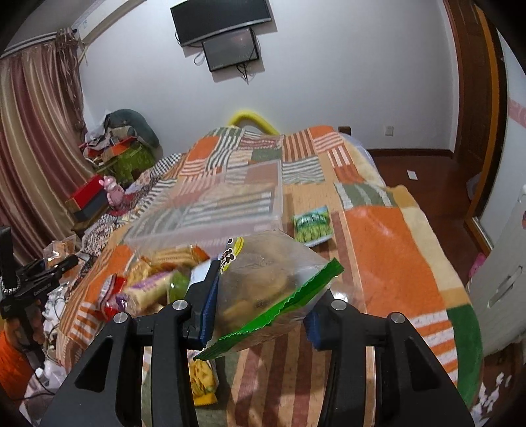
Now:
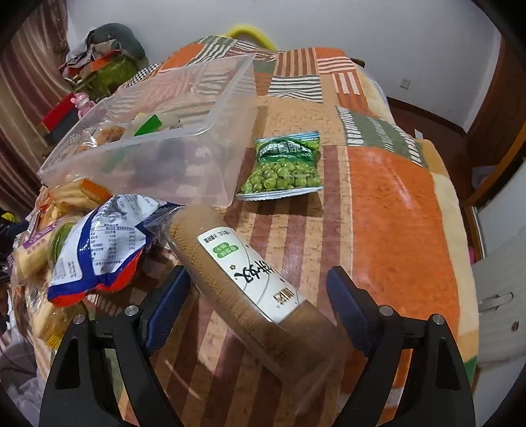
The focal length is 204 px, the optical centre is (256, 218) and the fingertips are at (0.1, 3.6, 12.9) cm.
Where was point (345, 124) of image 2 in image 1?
[340, 196]
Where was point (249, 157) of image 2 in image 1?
[289, 228]
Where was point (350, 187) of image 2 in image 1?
[349, 232]
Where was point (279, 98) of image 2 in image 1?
[296, 184]
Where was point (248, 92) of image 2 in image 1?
[282, 188]
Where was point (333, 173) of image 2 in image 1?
[338, 227]
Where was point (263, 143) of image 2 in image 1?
[297, 218]
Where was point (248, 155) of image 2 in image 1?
[289, 227]
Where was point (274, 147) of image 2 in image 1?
[305, 220]
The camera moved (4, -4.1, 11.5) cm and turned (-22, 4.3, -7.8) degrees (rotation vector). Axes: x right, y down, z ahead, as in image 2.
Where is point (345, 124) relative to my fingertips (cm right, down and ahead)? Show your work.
Match in image 1: (340, 196)
Lens distortion: too large to triangulate
Depth by eye ≈ 17.0 cm
Right of the camera ≈ 8.6 cm
Down from the camera ≈ -9.1 cm
Offset = (right, down, depth) − fingertips = (8.6, -9.1, 17.0) − (0.1, 3.6, 12.9) = (8.5, -12.7, 4.1) cm
Would closing now pinch that exact spot? no
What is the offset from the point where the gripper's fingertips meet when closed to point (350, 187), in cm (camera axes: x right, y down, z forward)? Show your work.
Match in image 1: (349, 232)
Lens distortion: too large to triangulate
Depth by eye ≈ 13.7 cm
Right of the camera ≈ 6.9 cm
Down from the camera ≈ -2.2 cm
Offset = (right, down, depth) − fingertips = (6.9, -2.2, 13.7) − (0.1, 3.6, 12.9) = (6.8, -5.8, 0.8) cm
Would closing now pinch that exact spot? no
